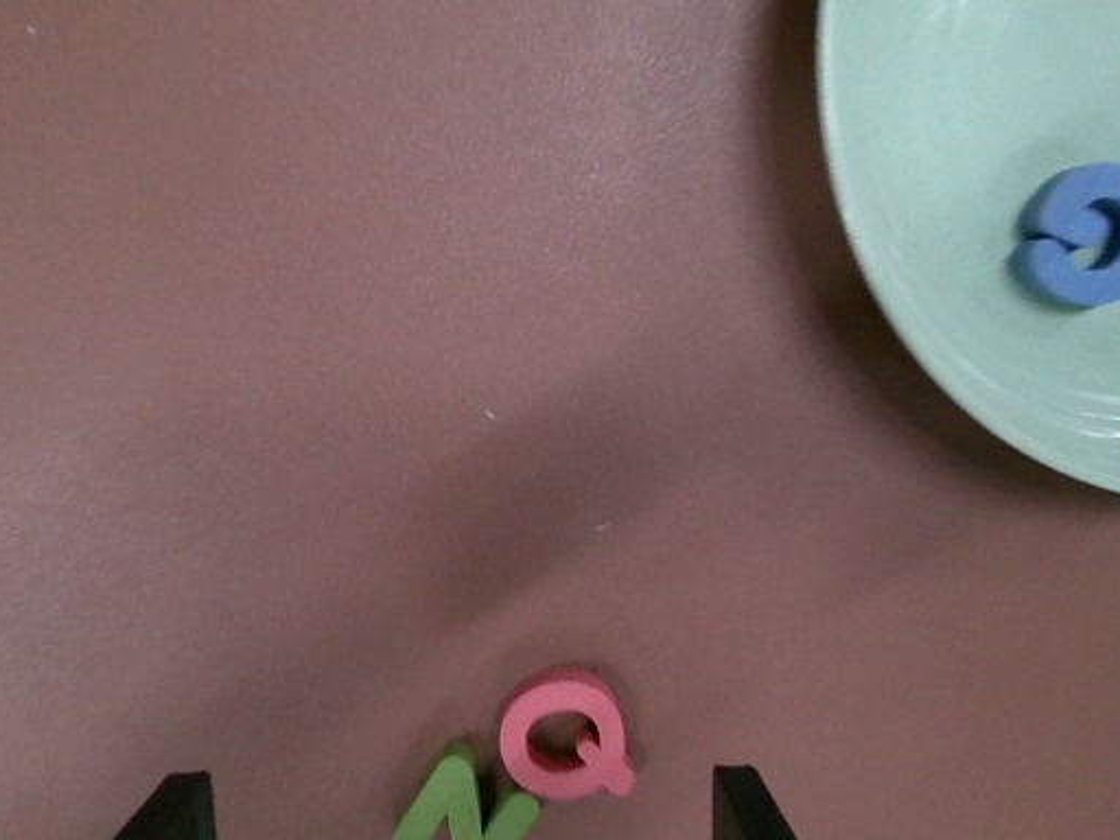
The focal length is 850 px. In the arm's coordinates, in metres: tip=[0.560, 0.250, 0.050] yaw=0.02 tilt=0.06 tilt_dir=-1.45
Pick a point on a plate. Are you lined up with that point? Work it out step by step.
Plate: at (978, 68)
Spot straight below the gripper: (473, 669)
Error right in the image: about 0.119 m
Error up in the image: about 0.145 m
Image right, in the arm's axes = (cos(yaw), sin(yaw)) = (cos(0.02), sin(0.02)) = (1.000, 0.020)
Image up, in the arm's axes = (-sin(yaw), cos(yaw)) = (-0.020, 1.000)
Move = error right * image right + error up * image up = 0.119 * (1.000, 0.020) + 0.145 * (-0.020, 1.000) = (0.116, 0.147) m
Target = tip + move = (0.560, 0.250) + (0.116, 0.147) = (0.676, 0.397) m
Distance to move = sqrt(0.116^2 + 0.147^2) = 0.187 m
Lined up (within 0.02 m)? 0.187 >= 0.02, so no
